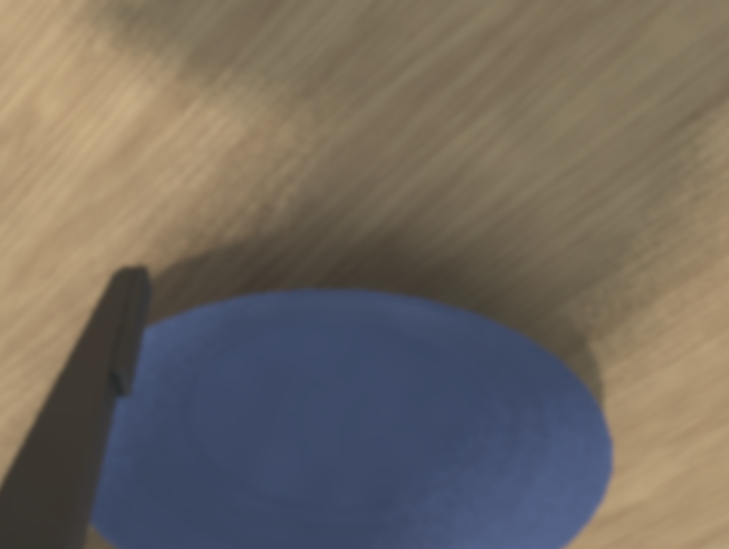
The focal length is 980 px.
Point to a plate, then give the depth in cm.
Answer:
(348, 454), 33.7 cm

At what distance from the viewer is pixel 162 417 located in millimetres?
317

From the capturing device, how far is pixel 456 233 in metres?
0.270

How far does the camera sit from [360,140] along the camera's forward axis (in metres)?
0.247

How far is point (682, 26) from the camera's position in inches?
8.74
